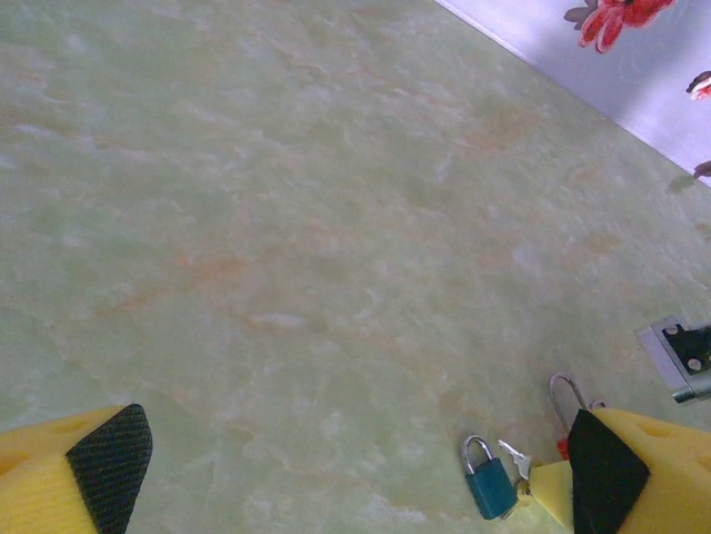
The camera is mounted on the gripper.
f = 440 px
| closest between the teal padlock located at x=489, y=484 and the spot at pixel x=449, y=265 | The teal padlock located at x=489, y=484. |
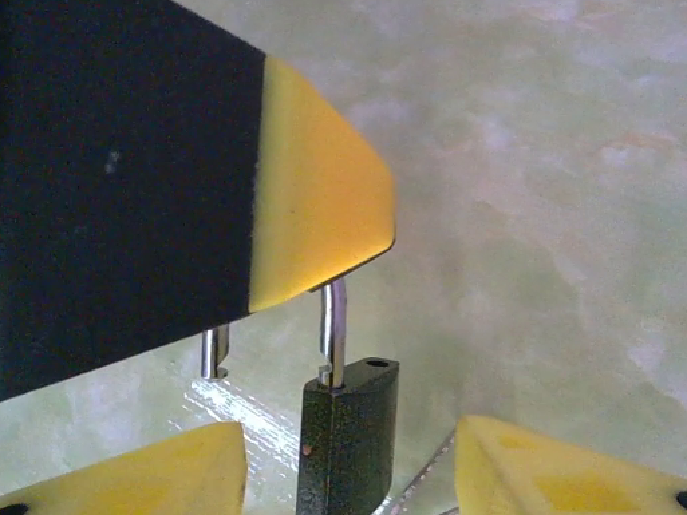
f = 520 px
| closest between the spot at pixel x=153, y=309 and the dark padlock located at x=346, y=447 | The spot at pixel x=153, y=309. |
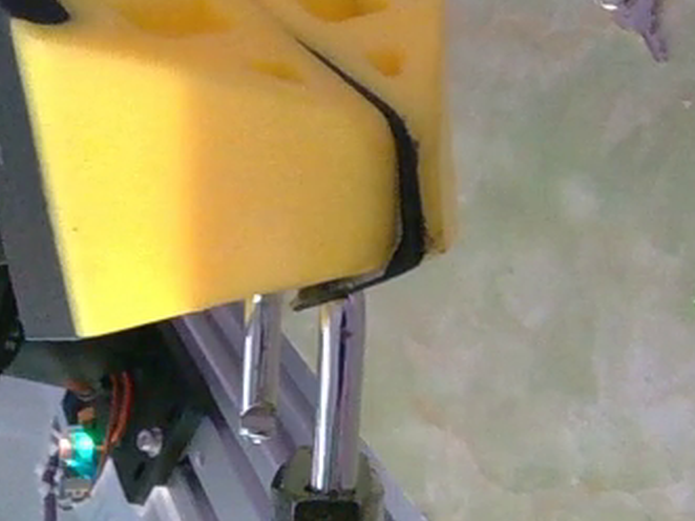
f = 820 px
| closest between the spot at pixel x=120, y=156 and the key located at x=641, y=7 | The spot at pixel x=120, y=156. |
